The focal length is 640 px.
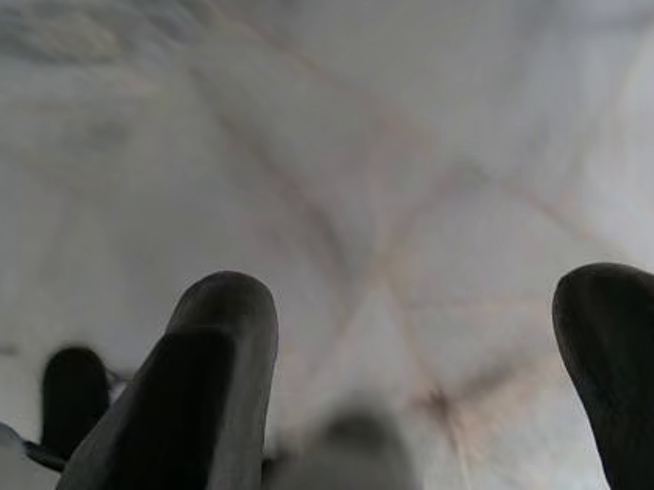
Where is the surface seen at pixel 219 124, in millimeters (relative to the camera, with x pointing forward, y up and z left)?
(678, 129, 115)

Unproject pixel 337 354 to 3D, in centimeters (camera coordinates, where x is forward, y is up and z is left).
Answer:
(64.0, -11.1, -1.0)

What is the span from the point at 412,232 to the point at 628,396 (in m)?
0.574

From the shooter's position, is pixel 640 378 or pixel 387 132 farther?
pixel 387 132

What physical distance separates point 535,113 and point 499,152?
5.6 centimetres

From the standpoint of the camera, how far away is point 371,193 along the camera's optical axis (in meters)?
0.657

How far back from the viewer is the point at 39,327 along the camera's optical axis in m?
0.669

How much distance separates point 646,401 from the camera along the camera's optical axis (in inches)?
2.90

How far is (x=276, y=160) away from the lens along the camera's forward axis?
66.9 cm

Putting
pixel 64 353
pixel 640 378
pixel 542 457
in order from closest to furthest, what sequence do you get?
pixel 640 378
pixel 64 353
pixel 542 457

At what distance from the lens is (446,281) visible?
641mm

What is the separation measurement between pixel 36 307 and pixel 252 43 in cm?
36.9

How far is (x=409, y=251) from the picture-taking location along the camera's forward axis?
0.647 meters

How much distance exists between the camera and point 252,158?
0.671m

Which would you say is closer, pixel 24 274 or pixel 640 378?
pixel 640 378

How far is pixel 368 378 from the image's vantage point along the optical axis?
0.635 meters

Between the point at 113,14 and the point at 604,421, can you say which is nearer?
the point at 604,421

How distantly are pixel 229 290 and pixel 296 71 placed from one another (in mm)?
617

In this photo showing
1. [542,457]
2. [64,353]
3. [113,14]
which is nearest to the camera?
[64,353]

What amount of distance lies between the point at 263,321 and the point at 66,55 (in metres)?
0.732

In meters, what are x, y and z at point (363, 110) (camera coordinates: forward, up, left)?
(0.670, 0.142, -0.038)

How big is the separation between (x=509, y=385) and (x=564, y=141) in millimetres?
254

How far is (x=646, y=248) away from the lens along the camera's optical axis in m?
0.632
